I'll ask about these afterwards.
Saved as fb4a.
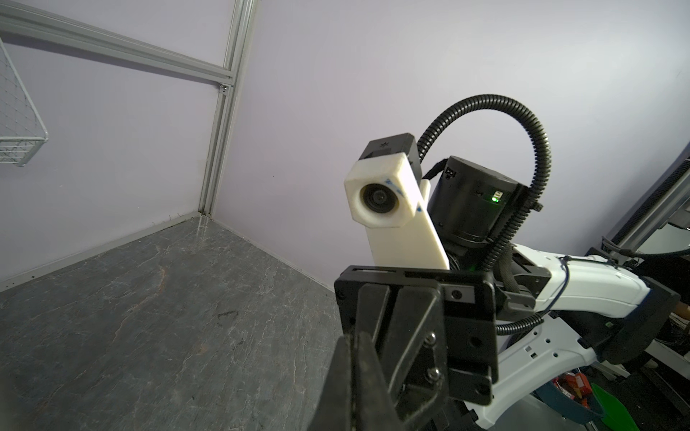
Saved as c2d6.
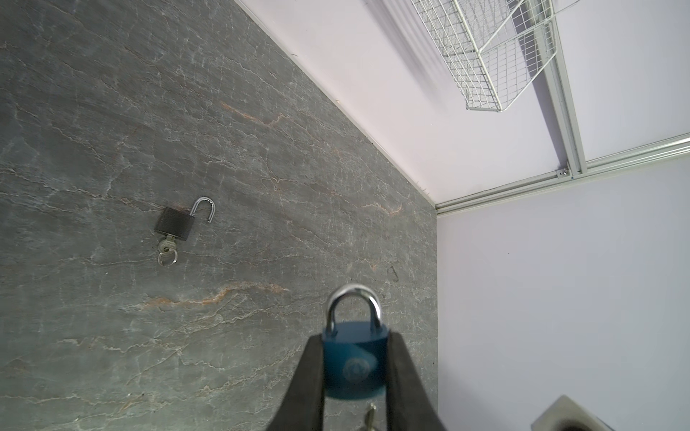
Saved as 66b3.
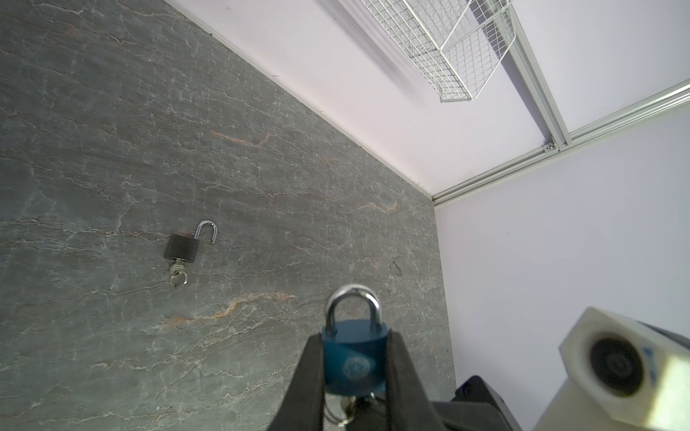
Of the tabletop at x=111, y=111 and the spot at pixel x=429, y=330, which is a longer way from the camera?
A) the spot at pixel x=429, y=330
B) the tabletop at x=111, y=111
A
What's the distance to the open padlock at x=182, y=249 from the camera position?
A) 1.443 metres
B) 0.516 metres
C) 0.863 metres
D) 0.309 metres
D
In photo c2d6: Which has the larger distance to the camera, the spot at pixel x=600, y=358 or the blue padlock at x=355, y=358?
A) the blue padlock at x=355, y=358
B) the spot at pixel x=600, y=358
B
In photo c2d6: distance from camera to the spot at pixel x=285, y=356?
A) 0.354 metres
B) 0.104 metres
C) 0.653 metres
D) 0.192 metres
A
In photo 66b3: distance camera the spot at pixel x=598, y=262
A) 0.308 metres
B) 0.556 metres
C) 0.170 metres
B
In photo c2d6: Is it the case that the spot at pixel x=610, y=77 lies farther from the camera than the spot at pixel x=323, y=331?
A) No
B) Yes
B
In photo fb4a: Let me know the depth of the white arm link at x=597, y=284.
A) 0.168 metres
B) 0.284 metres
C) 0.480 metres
B
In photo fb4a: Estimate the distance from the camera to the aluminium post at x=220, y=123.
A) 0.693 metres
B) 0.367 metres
A
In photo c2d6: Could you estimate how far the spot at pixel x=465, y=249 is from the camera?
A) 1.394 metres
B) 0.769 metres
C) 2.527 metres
B
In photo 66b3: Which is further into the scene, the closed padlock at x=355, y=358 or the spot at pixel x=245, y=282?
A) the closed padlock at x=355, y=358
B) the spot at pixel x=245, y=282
B
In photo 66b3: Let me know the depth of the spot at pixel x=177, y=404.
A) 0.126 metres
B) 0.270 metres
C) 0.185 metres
B
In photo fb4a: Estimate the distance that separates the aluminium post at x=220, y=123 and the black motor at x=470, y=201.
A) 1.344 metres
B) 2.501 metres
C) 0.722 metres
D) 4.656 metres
C
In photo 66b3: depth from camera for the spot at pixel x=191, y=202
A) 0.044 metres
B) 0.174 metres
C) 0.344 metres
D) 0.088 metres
C
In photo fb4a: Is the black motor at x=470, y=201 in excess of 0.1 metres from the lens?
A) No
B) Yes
B
